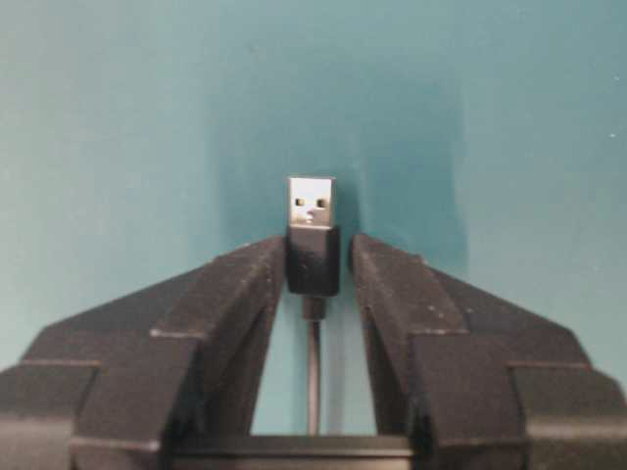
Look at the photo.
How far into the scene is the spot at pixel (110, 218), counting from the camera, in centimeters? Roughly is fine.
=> Maybe 15 centimeters.
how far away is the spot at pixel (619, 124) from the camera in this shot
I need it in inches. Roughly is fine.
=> Somewhere near 6 inches.
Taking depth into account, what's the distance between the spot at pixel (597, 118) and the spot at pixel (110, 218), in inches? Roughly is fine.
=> Roughly 5 inches.
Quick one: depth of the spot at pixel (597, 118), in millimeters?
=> Around 153 millimeters.
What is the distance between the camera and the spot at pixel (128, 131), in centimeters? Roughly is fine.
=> The spot at pixel (128, 131) sits about 15 centimeters away.
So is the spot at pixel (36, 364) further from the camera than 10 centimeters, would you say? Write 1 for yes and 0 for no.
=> 0
